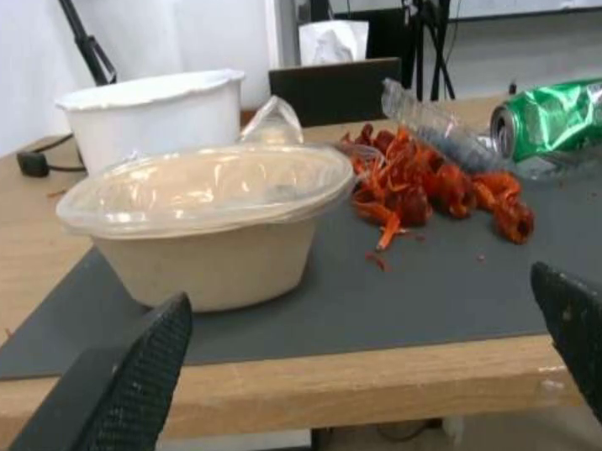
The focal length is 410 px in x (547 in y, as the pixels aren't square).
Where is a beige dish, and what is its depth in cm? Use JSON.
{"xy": [207, 236], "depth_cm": 24.5}
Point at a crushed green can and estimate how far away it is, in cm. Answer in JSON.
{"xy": [563, 116], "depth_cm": 45.9}
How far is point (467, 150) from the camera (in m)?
0.429
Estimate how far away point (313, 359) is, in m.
0.252
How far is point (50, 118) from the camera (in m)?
0.818
